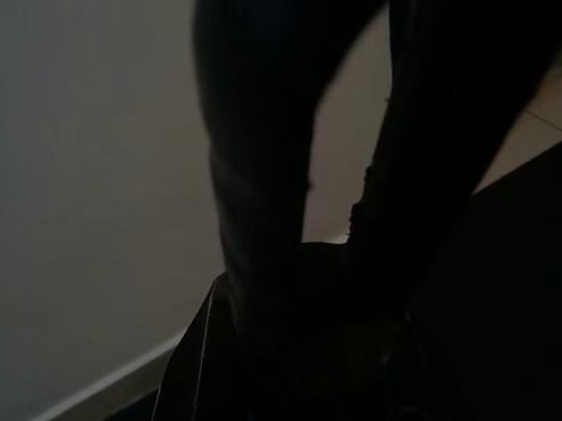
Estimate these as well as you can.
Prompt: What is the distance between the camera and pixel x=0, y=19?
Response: approx. 0.408 m

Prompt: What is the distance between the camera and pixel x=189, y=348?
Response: approx. 0.076 m

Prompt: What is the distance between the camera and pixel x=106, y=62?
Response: approx. 0.479 m

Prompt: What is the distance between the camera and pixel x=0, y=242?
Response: approx. 0.556 m

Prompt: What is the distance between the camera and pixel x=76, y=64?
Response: approx. 0.466 m

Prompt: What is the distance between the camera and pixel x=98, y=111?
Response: approx. 0.510 m

